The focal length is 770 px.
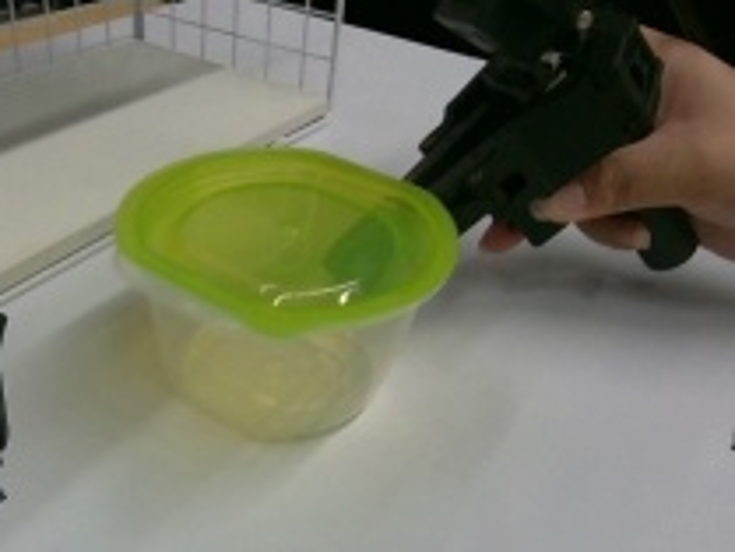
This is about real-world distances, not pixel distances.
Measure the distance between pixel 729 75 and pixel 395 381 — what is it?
0.166 metres

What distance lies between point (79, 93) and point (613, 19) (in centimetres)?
29.1

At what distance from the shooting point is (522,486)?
24.5 centimetres

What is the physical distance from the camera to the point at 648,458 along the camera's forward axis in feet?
0.870

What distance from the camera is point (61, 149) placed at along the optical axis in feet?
1.189

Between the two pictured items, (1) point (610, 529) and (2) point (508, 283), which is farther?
(2) point (508, 283)

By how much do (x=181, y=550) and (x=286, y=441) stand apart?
52mm

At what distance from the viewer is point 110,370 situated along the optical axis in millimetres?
260

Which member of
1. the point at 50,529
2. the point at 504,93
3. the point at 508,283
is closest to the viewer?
the point at 50,529

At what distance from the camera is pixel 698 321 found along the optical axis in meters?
0.341

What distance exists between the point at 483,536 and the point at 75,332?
159 millimetres

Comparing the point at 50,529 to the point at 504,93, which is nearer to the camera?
the point at 50,529

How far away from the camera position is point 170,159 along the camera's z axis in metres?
0.370

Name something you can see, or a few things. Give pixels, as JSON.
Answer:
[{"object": "container", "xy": [286, 279]}]

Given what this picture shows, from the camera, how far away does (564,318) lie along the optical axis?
12.98 inches

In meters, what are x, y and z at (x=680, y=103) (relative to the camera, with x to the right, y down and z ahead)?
(0.114, -0.063, 0.290)

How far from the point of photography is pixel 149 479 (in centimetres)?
22.3

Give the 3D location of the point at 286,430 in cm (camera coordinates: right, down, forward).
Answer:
(-2.6, 4.9, 24.3)
